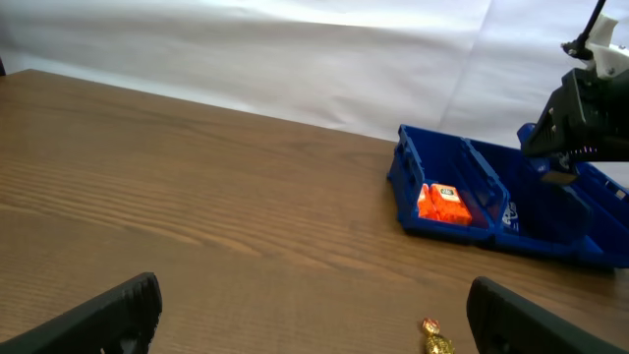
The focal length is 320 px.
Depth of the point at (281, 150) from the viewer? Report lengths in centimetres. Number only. 51.7
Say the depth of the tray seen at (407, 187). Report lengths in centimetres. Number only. 39.9
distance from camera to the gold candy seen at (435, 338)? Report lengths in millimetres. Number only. 271
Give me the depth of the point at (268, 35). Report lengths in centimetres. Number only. 54.1
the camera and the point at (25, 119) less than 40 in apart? yes
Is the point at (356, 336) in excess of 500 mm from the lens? no
